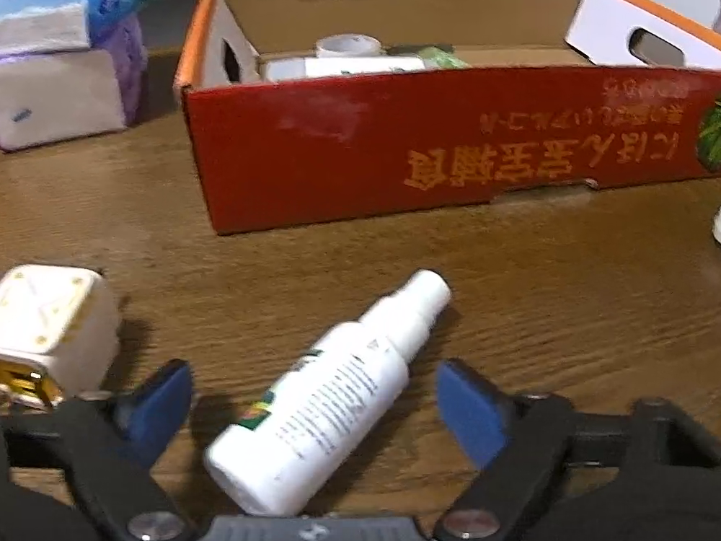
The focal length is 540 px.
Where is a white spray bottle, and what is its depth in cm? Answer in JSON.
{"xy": [330, 393], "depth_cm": 13.9}
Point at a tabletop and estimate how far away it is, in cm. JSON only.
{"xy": [570, 302], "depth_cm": 19.4}
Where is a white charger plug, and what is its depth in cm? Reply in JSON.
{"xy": [44, 331], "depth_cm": 15.3}
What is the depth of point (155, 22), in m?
3.479
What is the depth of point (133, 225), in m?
0.253
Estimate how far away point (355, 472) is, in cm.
14.7
